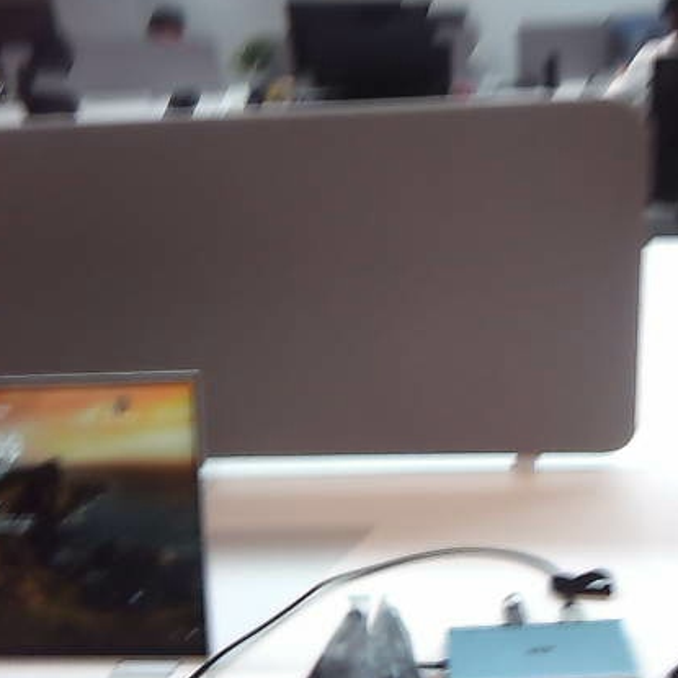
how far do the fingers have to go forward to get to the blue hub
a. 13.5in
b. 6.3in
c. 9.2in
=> c. 9.2in
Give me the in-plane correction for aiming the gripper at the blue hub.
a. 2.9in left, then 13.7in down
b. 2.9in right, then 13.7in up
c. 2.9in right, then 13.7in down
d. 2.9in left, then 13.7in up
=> c. 2.9in right, then 13.7in down
